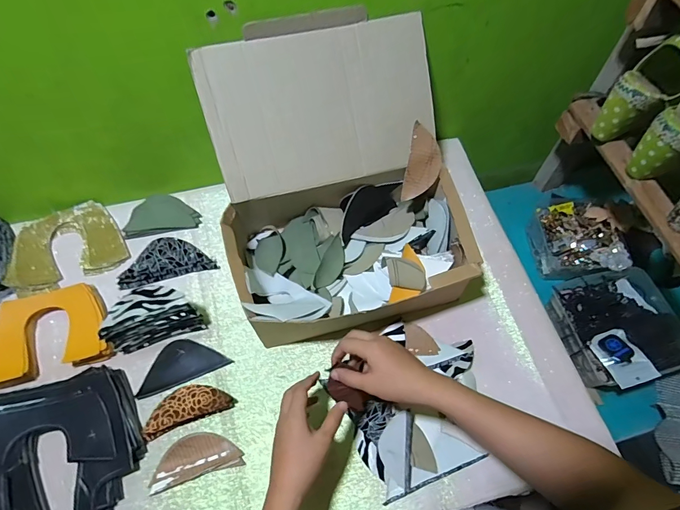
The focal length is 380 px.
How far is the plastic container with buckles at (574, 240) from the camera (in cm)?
75.7
